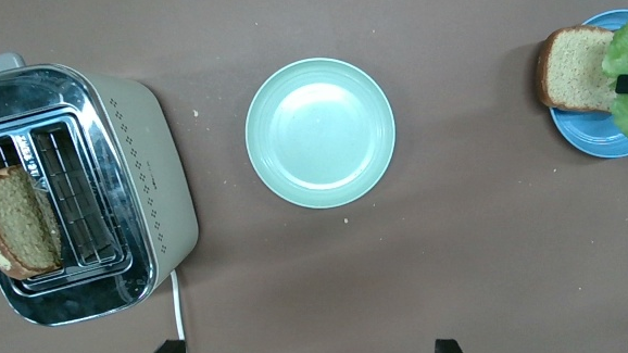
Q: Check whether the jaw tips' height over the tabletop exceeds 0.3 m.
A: yep
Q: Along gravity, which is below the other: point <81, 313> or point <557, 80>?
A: It's point <557, 80>.
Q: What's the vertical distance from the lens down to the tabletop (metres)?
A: The camera is at 0.589 m.
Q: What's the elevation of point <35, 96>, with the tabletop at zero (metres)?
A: It's 0.184 m up.
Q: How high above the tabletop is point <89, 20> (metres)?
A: Its height is 0.000 m.
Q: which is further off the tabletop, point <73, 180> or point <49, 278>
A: Point <49, 278> is higher.
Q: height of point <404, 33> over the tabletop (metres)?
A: It's 0.000 m up.
